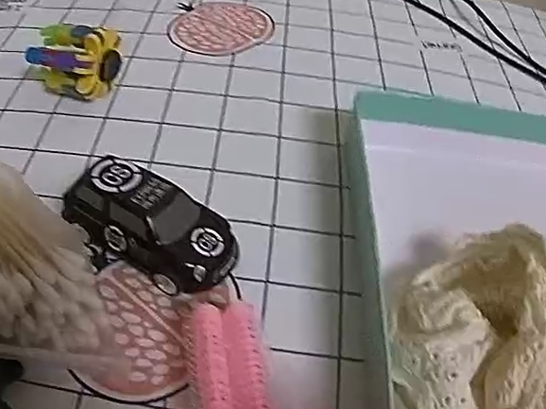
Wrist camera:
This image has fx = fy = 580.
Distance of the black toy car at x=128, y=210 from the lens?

8.2in.

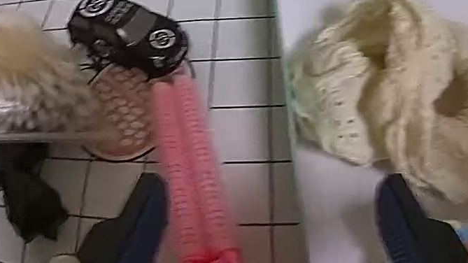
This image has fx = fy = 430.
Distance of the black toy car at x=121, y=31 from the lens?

8.1in.

